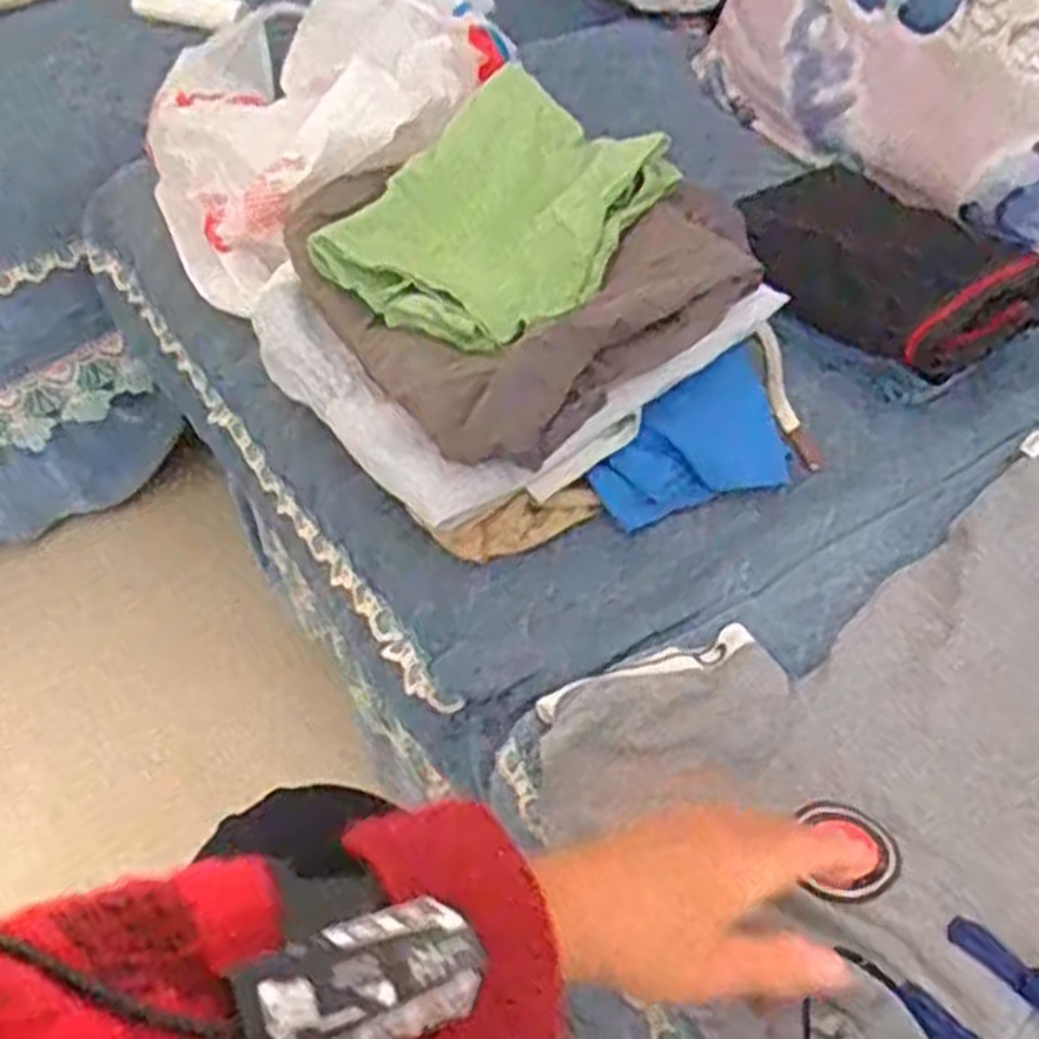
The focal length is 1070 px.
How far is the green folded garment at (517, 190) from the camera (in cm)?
70.9
